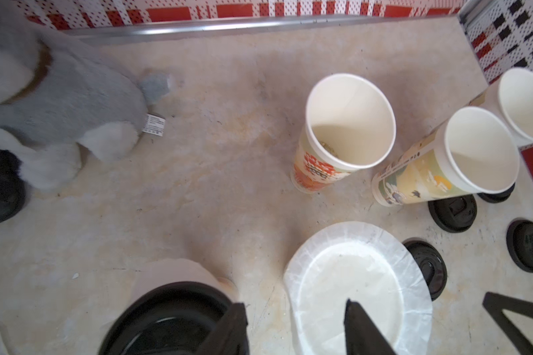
**If the wrist camera rolled 180 degrees about its lens axis, on which side of the grey plush dog would the cup appear, left or right?
[A] right
[B] left**
[B] left

**Suppose the gripper grabbed at its current spot and missed the cup; from the camera's view, was the cup to the right or left of the miss?
[A] right
[B] left**
[A] right

**Suppose the grey plush dog gets nudged to the right in the picture; would it end up more centred?
[A] no
[B] yes**
[B] yes

